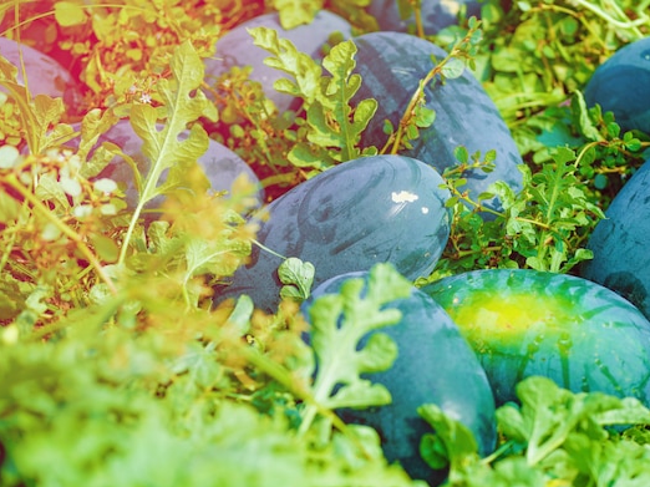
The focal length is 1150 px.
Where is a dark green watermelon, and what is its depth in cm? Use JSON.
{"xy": [554, 331], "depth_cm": 127.1}
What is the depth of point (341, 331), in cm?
106.6
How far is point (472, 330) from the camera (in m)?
1.29
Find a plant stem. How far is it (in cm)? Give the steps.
Position in the image: (61, 229)
Edges: (10, 177), (117, 292)
Size in pixels = sqrt((117 - 10)^2 + (292 - 177)^2) = 157 px
True size ≈ 14.8 cm
Distance = focal length * true size / size in pixels = 1150 * 14.8 / 157 = 108.4 cm
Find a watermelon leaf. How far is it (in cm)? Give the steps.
Position in the image: (172, 130)
Edges: (122, 262), (194, 50)
Size in pixels = sqrt((194 - 122)^2 + (262 - 50)^2) = 224 px
True size ≈ 25.3 cm
Distance = focal length * true size / size in pixels = 1150 * 25.3 / 224 = 129.9 cm
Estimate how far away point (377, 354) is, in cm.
106.7
